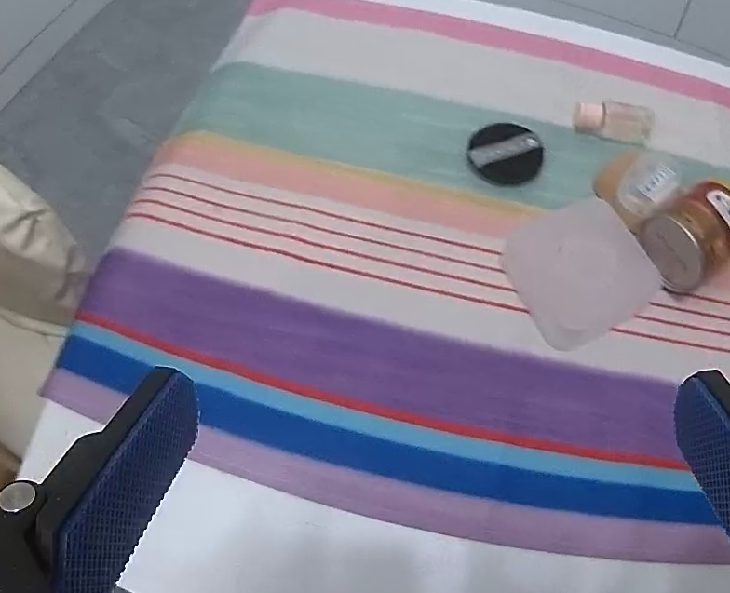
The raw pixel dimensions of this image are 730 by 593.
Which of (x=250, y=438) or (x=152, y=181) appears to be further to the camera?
(x=152, y=181)

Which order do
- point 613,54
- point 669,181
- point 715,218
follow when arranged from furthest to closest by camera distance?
point 613,54 → point 669,181 → point 715,218

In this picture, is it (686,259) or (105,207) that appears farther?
(105,207)

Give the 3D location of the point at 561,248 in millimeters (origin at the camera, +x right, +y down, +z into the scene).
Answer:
(118, -27, 328)

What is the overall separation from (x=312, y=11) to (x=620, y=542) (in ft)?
1.592

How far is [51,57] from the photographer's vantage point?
115.1 centimetres

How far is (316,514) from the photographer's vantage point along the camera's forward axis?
0.935 feet

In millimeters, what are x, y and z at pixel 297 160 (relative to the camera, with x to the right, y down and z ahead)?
(-48, -94, 392)

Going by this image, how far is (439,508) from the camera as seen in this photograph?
28.5 centimetres

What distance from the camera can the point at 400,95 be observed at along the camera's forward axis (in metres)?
0.422

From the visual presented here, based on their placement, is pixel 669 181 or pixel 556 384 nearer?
pixel 556 384

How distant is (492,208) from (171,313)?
218 mm

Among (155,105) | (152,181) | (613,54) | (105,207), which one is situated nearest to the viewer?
(152,181)

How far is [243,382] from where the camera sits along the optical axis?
319mm

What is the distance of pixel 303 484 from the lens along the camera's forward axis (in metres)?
0.293

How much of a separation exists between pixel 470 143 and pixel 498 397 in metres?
0.181

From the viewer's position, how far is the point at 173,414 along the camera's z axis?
0.106m

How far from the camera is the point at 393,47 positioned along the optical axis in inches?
17.73

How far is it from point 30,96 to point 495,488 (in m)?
1.276

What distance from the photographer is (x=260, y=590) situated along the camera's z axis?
267 millimetres

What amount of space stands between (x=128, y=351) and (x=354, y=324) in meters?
0.139

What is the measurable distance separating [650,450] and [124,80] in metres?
1.191

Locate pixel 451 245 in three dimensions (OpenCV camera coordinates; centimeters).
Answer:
(5.5, -3.2, 35.9)
